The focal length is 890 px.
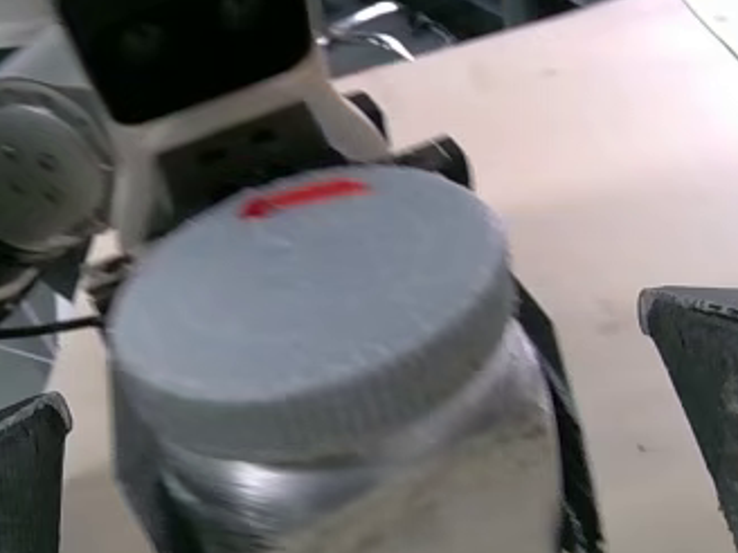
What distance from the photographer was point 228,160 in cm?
16.7

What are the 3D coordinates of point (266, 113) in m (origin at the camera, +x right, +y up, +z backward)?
(-0.019, 0.030, -0.164)

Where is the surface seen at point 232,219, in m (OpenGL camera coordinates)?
(-0.018, 0.007, -0.116)

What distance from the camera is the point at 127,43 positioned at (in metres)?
0.141

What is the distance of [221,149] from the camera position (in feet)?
0.544

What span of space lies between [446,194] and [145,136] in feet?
0.246

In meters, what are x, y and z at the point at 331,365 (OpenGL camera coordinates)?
(-0.004, -0.009, -0.085)

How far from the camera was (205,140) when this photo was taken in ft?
0.537

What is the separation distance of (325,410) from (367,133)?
103mm

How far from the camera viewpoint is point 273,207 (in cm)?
11.6

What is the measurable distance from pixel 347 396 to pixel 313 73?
0.092 m

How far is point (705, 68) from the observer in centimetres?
59.5

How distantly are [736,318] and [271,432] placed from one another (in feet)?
0.147

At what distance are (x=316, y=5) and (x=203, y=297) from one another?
69mm

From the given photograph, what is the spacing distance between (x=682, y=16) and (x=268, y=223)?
62.2 cm

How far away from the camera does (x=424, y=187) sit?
0.363 ft

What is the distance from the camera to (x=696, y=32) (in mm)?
637

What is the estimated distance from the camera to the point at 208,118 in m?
0.160
